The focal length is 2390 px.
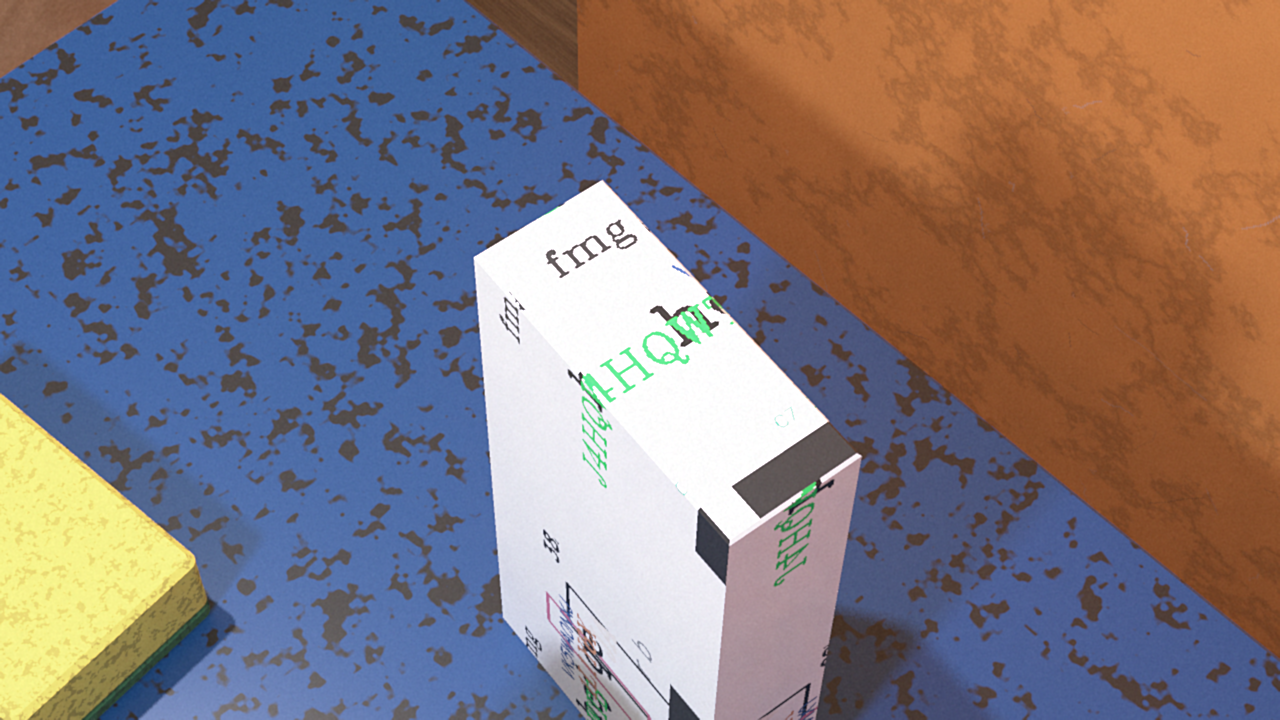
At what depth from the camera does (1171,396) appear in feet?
3.023

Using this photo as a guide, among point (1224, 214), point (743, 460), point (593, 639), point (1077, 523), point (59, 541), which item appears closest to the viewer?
point (743, 460)

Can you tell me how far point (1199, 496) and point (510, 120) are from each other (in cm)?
33.3

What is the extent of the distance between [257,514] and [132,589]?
0.199ft

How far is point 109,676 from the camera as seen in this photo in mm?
673

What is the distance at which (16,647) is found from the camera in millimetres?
659

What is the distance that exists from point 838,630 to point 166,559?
19.5 cm

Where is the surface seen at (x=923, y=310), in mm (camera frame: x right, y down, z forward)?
(121, -21, 1022)

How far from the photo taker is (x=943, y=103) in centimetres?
91.5

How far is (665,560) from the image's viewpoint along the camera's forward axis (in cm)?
54.9

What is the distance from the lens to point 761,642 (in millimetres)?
565

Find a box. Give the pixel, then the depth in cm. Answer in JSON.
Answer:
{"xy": [653, 480], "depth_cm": 52.6}

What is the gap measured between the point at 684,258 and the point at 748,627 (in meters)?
0.241

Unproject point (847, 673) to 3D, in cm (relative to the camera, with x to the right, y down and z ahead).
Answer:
(6.0, 9.1, 69.4)

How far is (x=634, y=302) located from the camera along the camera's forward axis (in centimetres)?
54.1

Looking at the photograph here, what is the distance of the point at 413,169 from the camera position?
79.2cm

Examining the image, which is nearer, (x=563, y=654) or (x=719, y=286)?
(x=563, y=654)

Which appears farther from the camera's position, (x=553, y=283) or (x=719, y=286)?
(x=719, y=286)
